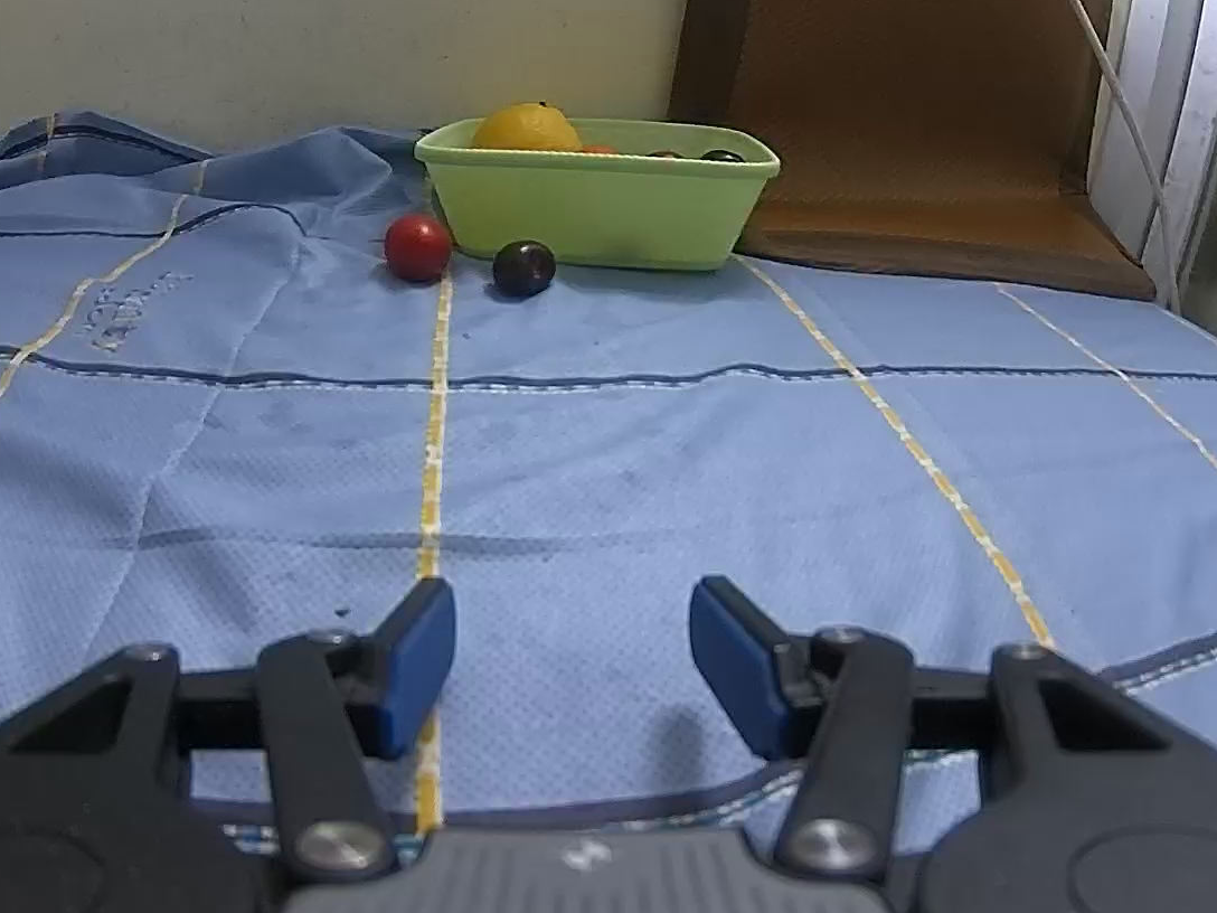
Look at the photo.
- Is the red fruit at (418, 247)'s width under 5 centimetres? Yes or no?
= yes
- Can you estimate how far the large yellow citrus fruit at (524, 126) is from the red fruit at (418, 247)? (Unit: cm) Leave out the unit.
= 14.0
